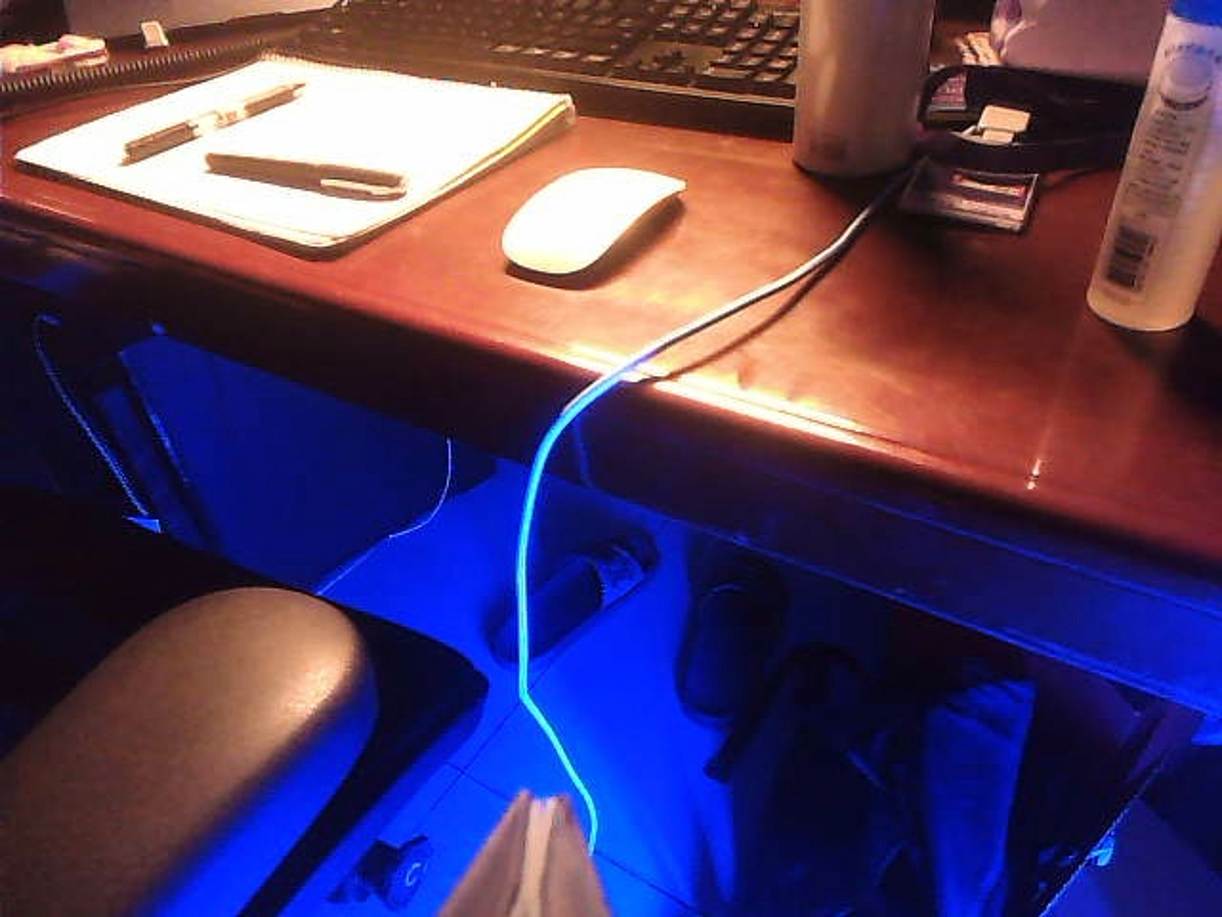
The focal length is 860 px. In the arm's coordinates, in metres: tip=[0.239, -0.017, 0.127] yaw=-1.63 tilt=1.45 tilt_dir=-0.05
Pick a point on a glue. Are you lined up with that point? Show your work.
Glue: pixel (1156, 182)
Going straight down, the gripper lands: below the image
Error right in the image ~ 0.189 m
Error up in the image ~ 0.252 m
Image right, in the arm's axes = (cos(yaw), sin(yaw)) = (cos(-1.63), sin(-1.63)) = (-0.059, -0.998)
Image up, in the arm's axes = (-sin(yaw), cos(yaw)) = (0.998, -0.059)
Move = error right * image right + error up * image up = 0.189 * (-0.059, -0.998) + 0.252 * (0.998, -0.059) = (0.240, -0.203) m
Goal = tip + move = (0.239, -0.017) + (0.240, -0.203) = (0.479, -0.220) m
Distance to move = sqrt(0.240**2 + (-0.203)**2) = 0.314 m
Lined up (within 0.02 m)? 0.314 >= 0.02, so no
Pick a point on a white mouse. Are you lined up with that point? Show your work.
White mouse: pixel (594, 214)
Going straight down, the gripper lands: below the image
Error right in the image ~ -0.016 m
Error up in the image ~ 0.354 m
Image right, in the arm's axes = (cos(yaw), sin(yaw)) = (cos(-1.63), sin(-1.63)) = (-0.059, -0.998)
Image up, in the arm's axes = (-sin(yaw), cos(yaw)) = (0.998, -0.059)
Move = error right * image right + error up * image up = -0.016 * (-0.059, -0.998) + 0.354 * (0.998, -0.059) = (0.354, -0.005) m
Goal = tip + move = (0.239, -0.017) + (0.354, -0.005) = (0.593, -0.022) m
Distance to move = sqrt(0.354**2 + (-0.005)**2) = 0.354 m
Lined up (within 0.02 m)? 0.354 >= 0.02, so no
